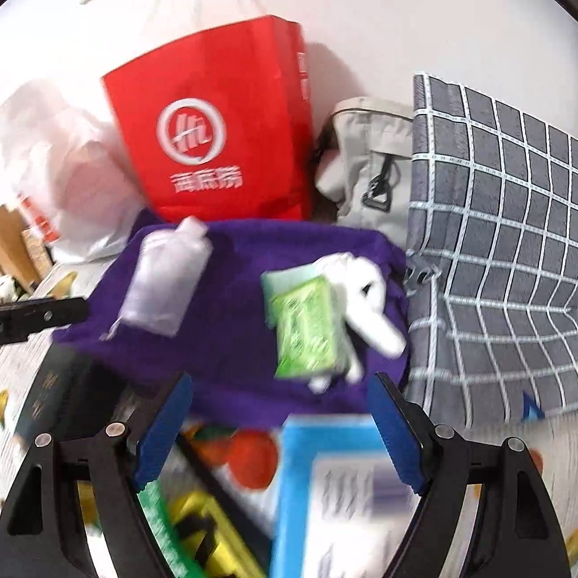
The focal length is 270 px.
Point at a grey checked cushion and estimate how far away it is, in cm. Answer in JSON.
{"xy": [500, 219], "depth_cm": 18.4}
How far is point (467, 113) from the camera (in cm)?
15.4
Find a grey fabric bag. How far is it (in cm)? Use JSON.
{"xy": [364, 175], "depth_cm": 26.8}
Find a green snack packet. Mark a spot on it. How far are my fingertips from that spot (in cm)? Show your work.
Where the fingertips would meet: pixel (282, 378), depth: about 12.9 cm
Green snack packet: pixel (310, 322), depth: about 20.3 cm
Ahead = object depth - fingertip depth = 20.3 - 12.9 = 7.4 cm
Right of the fingertips: about 2.1 cm
Down from the fingertips: about -2.2 cm
Distance = sqrt(ahead^2 + right^2 + down^2) = sqrt(7.4^2 + 2.1^2 + (-2.2)^2) = 8.0 cm
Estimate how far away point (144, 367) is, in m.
0.215
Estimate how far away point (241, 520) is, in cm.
14.7
